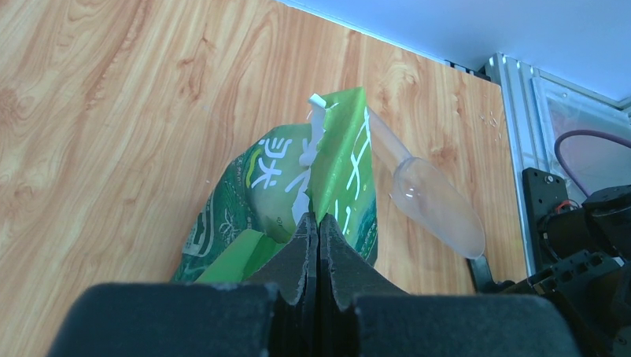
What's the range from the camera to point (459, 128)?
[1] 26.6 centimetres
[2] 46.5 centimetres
[2]

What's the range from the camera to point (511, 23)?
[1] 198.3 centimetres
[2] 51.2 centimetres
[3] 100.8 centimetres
[2]

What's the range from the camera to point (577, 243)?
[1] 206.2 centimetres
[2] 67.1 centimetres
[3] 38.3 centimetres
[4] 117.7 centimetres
[3]

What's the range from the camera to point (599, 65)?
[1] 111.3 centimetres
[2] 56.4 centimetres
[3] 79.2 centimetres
[2]

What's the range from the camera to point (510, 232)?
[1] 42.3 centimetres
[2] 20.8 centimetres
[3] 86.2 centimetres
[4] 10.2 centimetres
[1]

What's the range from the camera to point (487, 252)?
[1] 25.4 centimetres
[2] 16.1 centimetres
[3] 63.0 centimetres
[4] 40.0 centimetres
[4]

